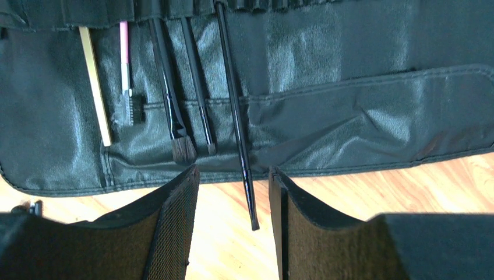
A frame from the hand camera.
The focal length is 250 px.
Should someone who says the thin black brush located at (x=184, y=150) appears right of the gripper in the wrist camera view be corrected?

Yes.

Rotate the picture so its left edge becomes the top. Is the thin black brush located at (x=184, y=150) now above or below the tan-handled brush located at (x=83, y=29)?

Below.

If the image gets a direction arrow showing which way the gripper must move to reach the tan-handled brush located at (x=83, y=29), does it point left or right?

Left.

